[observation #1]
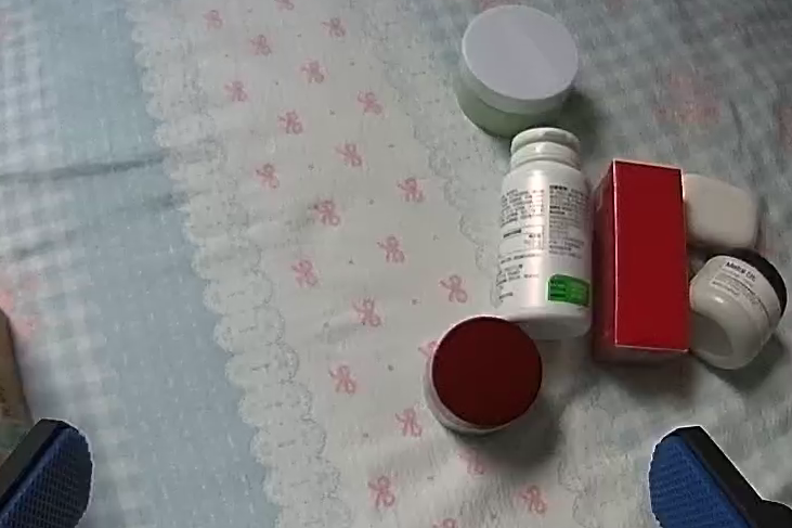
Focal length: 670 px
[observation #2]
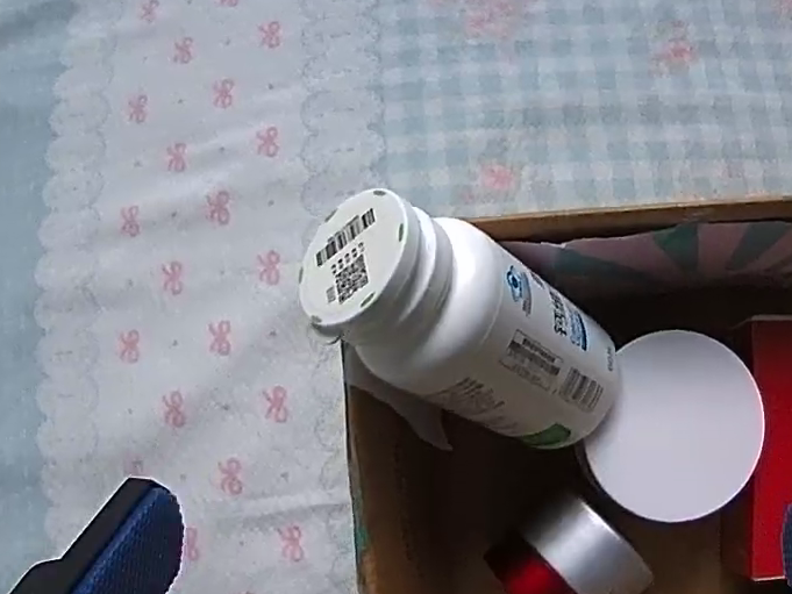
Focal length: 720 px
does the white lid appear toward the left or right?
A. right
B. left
A.
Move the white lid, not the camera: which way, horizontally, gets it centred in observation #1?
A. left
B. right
A.
